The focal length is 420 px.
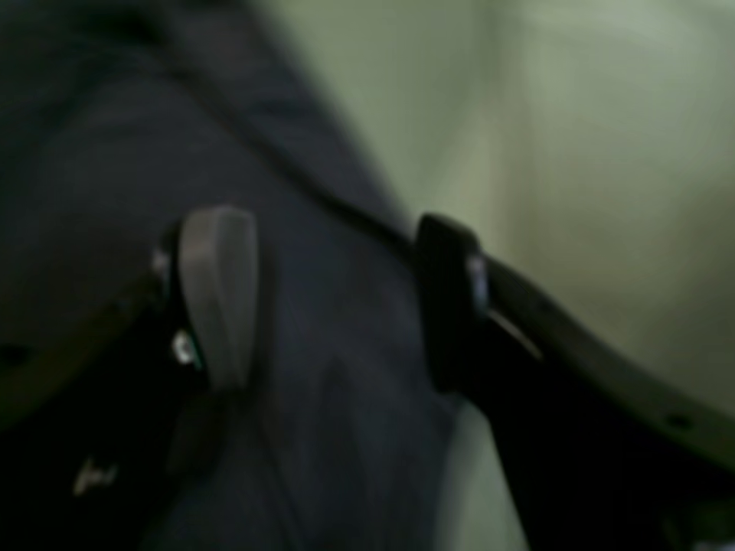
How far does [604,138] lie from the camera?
0.208 metres

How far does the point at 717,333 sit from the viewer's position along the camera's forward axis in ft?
0.623

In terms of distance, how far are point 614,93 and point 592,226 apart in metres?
0.071

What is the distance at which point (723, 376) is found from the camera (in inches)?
7.31

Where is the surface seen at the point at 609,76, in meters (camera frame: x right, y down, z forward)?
(0.119, -0.098, 0.216)

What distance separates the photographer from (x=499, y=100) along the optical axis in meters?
0.211

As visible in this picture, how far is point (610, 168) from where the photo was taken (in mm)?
205

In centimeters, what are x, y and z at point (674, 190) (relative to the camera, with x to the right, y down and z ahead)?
(14.0, -3.9, 20.4)

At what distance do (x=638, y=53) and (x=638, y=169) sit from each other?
0.208 ft

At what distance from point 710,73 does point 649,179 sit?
6.9 centimetres

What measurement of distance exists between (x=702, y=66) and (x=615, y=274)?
12.0 cm

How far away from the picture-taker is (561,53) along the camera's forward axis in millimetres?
218

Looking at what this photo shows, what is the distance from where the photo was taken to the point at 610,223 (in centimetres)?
19.9

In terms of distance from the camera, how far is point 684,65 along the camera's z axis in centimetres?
21.9

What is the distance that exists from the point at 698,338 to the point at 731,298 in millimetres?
25

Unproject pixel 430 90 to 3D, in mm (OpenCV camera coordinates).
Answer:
(30, -91, 210)

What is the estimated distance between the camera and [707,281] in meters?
0.195

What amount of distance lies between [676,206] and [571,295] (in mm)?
67
